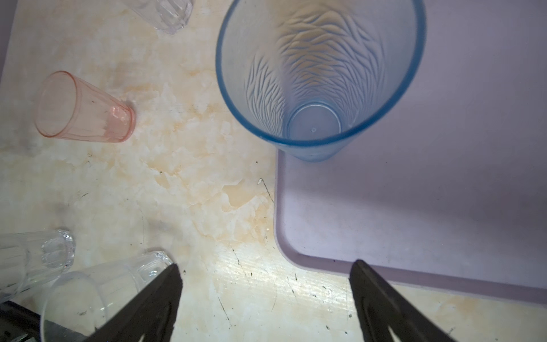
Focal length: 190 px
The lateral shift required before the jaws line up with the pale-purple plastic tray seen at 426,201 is 6 inches right.
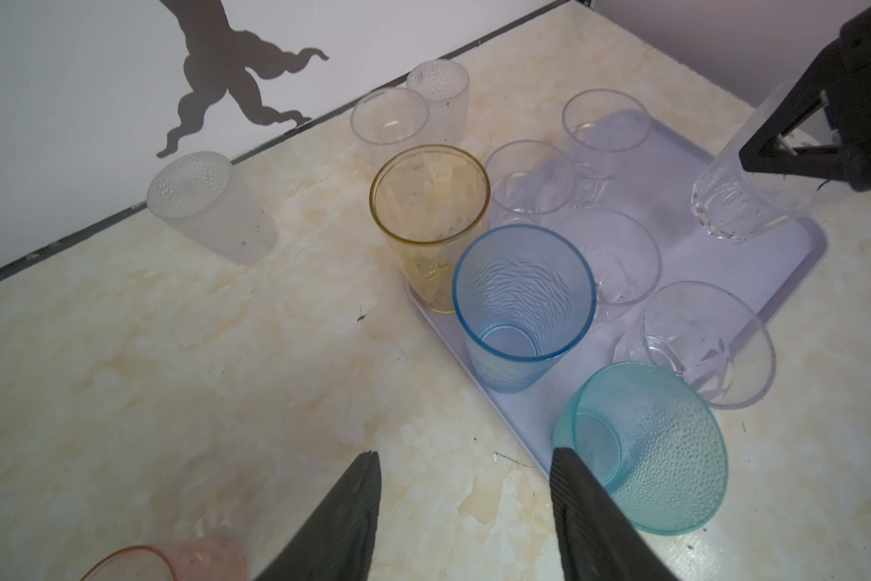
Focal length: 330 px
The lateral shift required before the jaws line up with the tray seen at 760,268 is 12 inches right.
